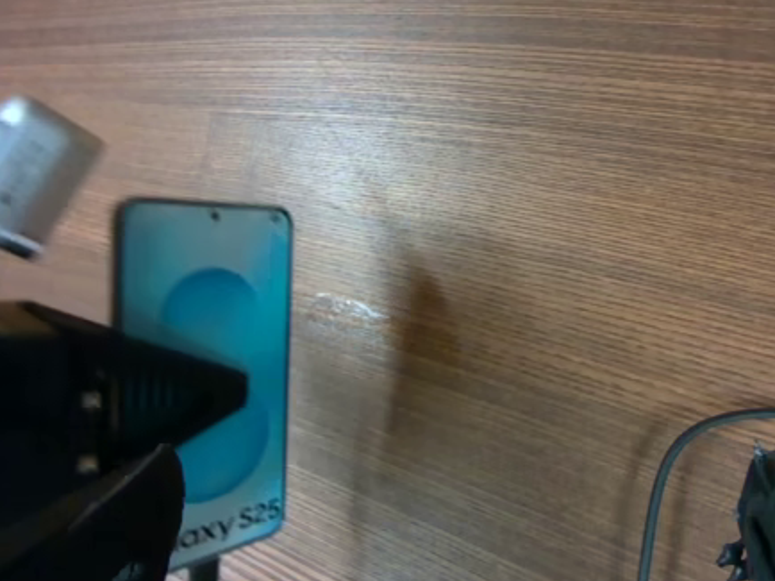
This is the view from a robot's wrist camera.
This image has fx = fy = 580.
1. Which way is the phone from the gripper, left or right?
Pretty sure it's left.
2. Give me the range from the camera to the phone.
Depth: 21.6 cm.
